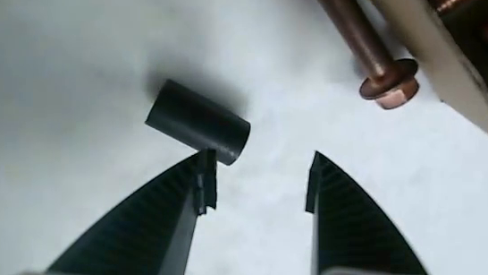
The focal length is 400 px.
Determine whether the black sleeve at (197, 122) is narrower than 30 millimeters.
yes
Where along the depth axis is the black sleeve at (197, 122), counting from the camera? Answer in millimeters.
The depth is 132 millimeters.
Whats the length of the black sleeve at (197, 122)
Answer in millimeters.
33 millimeters or so.
